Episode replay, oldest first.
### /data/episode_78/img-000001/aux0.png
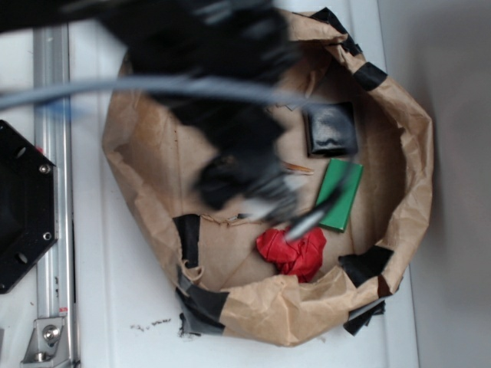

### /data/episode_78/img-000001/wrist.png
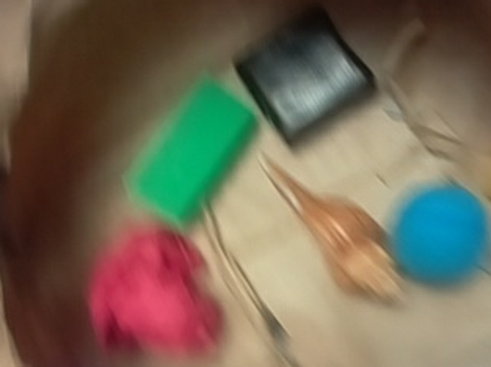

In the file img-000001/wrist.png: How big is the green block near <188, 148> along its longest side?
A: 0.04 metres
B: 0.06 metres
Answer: B
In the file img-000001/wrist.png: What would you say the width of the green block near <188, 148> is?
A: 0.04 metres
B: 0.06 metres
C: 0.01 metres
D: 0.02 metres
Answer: A
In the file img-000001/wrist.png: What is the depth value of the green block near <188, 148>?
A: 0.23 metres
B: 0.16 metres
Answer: A
